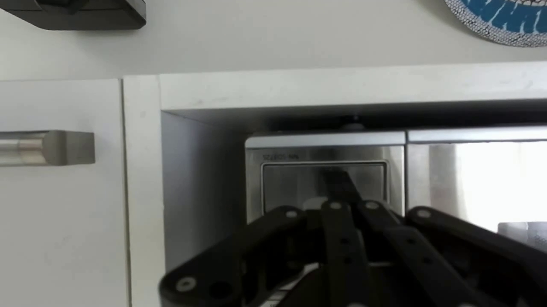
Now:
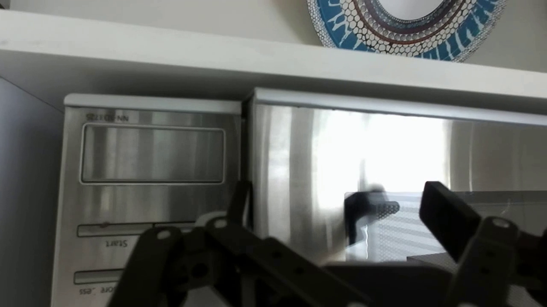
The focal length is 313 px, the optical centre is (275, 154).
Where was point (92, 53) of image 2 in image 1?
[270, 103]
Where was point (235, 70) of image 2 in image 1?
[400, 102]
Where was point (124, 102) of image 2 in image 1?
[295, 141]
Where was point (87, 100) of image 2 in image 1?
[265, 142]
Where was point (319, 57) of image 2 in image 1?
[496, 77]
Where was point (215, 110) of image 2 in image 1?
[378, 143]
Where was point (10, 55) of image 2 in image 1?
[206, 110]
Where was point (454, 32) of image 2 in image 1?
out of view
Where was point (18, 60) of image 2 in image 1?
[209, 111]
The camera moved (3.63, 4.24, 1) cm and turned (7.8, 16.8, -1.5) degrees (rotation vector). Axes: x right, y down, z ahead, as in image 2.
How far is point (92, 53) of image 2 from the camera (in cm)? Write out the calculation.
In image 1: (270, 103)
Lens distortion: small
Corrected for the turn = (270, 103) rotated by (-7.8, -16.8, 1.5) degrees = (176, 144)
Shift in y = 144 − 53 = 91 px
Pixels from centre = 144 − 154 = -10 px
Depth = (focal length × move down − pixels from centre × move ahead) / shift = (313 × 4.24 − (-10) × 1) / 91 = (1327.12 − (-10)) / 91 = 1337.12 / 91 = 14.7 cm
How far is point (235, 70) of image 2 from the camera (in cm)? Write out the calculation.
In image 1: (400, 102)
Lens distortion: small
Corrected for the turn = (400, 102) rotated by (-7.8, -16.8, 1.5) degrees = (302, 149)
Shift in y = 149 − 70 = 79 px
Pixels from centre = 149 − 154 = -5 px
Depth = (focal length × move down − pixels from centre × move ahead) / shift = (313 × 4.24 − (-5) × 1) / 79 = (1327.12 − (-5)) / 79 = 1332.12 / 79 = 16.9 cm
